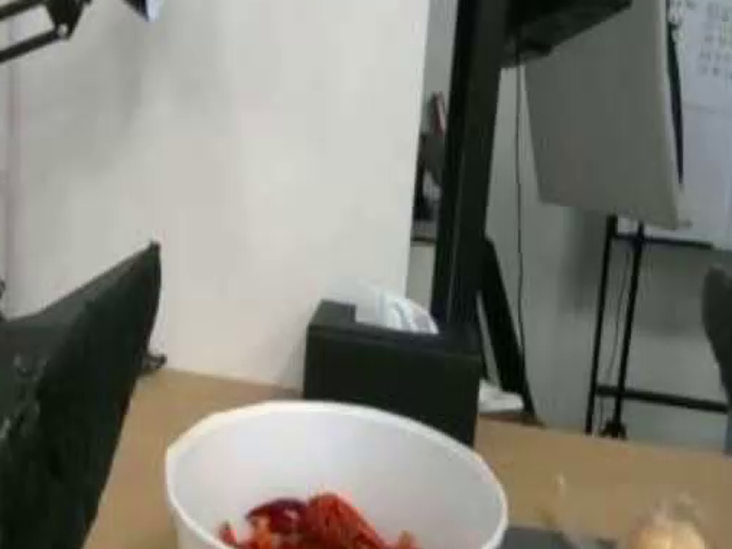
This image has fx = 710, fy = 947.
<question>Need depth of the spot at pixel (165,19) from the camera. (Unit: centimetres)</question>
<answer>It's about 89.1 cm away.</answer>
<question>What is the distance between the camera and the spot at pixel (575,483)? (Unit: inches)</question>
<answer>Approximately 29.7 in.</answer>
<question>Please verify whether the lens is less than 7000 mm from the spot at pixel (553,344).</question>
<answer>Yes</answer>
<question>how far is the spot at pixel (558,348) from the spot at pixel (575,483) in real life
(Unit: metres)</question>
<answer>I get 2.319 m.</answer>
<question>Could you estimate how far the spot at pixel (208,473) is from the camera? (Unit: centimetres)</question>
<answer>That's 51.9 cm.</answer>
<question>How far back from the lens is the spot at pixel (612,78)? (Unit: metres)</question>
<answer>Around 1.822 m.</answer>
